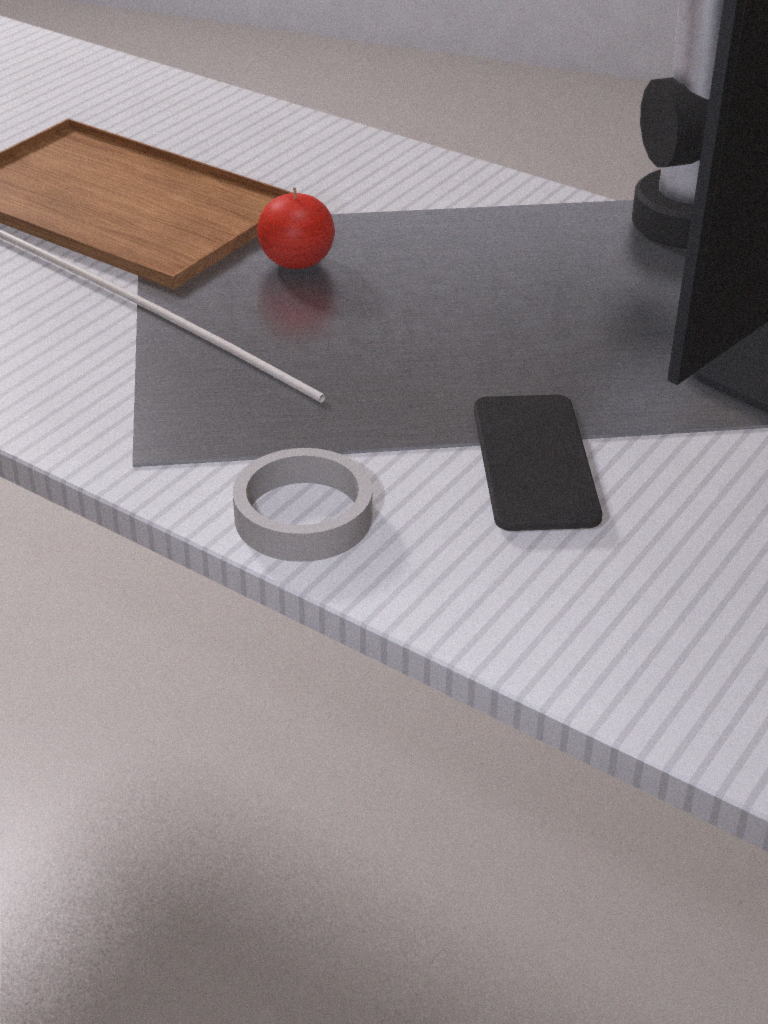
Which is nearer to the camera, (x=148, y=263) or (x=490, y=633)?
(x=490, y=633)

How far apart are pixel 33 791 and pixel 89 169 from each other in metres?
0.959

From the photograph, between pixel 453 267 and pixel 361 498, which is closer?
pixel 361 498

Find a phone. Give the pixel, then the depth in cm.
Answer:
(536, 463), 105.6 cm

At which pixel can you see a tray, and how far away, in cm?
(128, 202), 137.1 cm

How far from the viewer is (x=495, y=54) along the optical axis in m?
4.036

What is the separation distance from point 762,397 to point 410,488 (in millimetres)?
281

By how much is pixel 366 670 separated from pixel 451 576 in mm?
1265

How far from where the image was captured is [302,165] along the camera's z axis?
4.742 feet

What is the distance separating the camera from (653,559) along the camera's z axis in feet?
3.256

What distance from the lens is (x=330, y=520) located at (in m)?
0.984

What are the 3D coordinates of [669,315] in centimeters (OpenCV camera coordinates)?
(23.4, -16.1, 122.8)

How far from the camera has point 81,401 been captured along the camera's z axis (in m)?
1.131

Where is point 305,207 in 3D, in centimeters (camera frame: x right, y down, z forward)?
(-6.5, -25.3, 124.7)

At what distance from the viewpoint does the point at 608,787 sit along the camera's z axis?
2053 millimetres

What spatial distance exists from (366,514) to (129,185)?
1.803ft

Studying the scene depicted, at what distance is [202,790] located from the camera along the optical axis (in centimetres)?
204.4

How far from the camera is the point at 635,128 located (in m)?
3.709

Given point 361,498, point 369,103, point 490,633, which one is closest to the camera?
point 490,633
